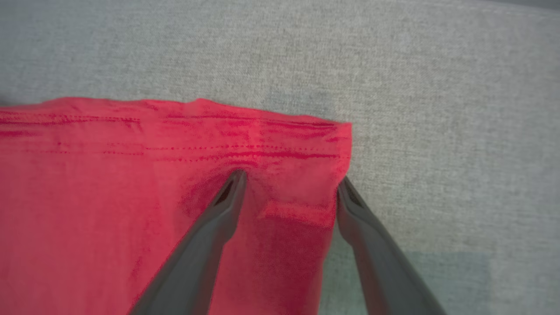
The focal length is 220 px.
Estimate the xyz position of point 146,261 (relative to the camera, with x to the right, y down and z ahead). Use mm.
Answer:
(-67, 53, 106)

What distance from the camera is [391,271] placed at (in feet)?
0.20

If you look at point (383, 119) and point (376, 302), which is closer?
point (376, 302)

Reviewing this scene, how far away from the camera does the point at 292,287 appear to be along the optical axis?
10.4 centimetres

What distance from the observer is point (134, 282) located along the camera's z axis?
0.10 metres

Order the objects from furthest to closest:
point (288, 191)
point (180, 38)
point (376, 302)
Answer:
point (180, 38) > point (288, 191) > point (376, 302)

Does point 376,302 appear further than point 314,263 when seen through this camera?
No

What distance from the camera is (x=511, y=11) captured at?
0.356 feet

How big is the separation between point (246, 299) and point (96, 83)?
0.15 meters

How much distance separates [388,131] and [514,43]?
85mm

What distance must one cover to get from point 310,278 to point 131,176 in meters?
0.10

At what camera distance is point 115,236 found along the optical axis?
0.10 metres

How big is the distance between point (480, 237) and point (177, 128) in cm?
15.4

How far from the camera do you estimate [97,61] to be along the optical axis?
124 mm

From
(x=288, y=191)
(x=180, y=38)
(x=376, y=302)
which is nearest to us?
(x=376, y=302)

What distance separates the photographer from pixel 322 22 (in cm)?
11.7

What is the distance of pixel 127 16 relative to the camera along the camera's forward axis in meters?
0.13

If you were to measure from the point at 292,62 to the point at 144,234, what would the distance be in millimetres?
116

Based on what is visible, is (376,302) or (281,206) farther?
(281,206)

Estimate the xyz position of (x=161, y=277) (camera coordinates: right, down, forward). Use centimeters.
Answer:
(-3.2, 3.2, 5.6)

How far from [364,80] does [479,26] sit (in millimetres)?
69

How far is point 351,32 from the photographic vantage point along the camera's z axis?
0.11 metres

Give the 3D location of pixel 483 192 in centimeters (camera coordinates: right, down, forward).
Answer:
(9.6, 1.7, 9.8)
